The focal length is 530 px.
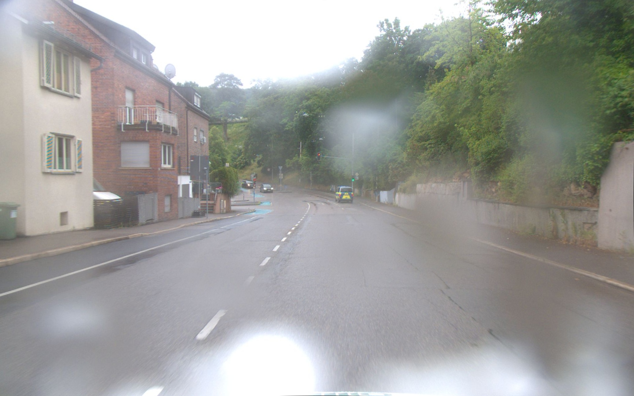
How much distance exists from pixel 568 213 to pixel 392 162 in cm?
4147

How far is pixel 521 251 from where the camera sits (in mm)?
14111

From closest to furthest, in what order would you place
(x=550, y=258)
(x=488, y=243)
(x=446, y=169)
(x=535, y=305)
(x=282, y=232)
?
(x=535, y=305) → (x=550, y=258) → (x=488, y=243) → (x=282, y=232) → (x=446, y=169)

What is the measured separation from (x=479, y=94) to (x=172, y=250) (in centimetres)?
2149

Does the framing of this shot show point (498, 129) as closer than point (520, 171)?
No

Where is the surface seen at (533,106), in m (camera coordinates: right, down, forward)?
(7.05, -2.82, 17.82)

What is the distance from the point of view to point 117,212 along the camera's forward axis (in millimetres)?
22508

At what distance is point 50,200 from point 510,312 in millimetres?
15962

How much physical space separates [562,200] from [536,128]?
273 centimetres

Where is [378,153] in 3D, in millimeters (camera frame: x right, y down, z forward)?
(6455, -4442, 60563)

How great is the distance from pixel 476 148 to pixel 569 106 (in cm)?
1025

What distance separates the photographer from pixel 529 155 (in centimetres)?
1970

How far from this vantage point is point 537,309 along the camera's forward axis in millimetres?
7359

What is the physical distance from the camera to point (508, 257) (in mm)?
13226

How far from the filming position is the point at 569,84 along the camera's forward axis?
14846 mm

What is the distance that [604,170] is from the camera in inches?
559

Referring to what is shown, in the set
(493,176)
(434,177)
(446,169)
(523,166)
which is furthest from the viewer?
(434,177)

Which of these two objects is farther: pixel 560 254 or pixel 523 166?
pixel 523 166

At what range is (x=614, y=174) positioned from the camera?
13.7m

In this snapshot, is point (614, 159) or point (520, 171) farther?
point (520, 171)

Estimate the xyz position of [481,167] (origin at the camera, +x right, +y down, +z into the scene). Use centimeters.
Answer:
(739, -120, 2467)

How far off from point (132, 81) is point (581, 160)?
2353 cm

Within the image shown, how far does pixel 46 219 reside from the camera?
17779 millimetres
